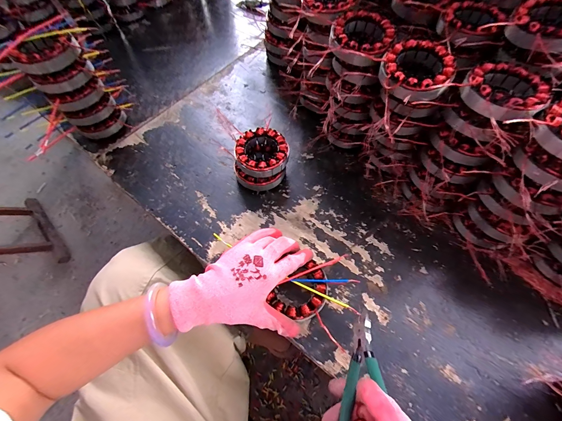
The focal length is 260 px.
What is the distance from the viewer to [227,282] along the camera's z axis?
0.293m

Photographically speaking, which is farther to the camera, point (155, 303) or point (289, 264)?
point (289, 264)

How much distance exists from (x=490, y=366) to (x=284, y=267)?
0.287 m

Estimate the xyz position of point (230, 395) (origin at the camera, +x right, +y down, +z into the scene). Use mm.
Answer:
(-84, 309, 439)

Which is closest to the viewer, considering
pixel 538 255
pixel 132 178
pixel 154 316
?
pixel 154 316

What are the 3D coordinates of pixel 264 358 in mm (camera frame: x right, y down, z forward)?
(-53, 469, 836)

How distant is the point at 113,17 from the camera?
68.9cm

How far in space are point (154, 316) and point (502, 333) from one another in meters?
0.434

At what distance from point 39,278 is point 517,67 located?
4.644 ft

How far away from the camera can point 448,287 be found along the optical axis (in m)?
0.375

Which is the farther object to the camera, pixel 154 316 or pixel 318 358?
pixel 318 358

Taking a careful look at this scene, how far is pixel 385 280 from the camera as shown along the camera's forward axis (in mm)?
381

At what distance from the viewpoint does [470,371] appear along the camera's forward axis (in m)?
0.325

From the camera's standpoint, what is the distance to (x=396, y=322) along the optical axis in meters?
0.353

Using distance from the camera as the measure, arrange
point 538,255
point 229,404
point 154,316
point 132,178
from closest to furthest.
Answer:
point 154,316, point 538,255, point 229,404, point 132,178

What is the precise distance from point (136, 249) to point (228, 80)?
41.0 centimetres

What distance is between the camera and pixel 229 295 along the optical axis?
0.286 meters

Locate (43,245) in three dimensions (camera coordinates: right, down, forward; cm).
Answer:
(-96.8, 14.2, 107.3)

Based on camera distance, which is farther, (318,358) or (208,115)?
(208,115)

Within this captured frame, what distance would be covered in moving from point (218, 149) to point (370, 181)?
287 mm

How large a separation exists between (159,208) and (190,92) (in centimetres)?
29.0

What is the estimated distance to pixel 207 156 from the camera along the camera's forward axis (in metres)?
0.502

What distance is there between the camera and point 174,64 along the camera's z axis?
638 mm
